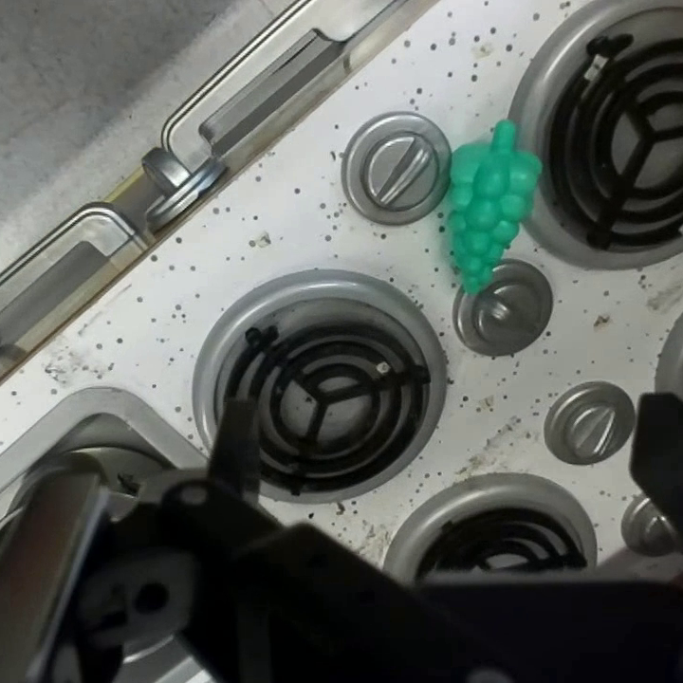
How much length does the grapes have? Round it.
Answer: About 8 centimeters, I think.
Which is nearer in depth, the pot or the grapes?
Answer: The grapes sit closer.
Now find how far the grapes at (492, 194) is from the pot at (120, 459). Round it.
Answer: Roughly 25 centimeters in a straight line.
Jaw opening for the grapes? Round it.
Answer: About 4 centimeters.
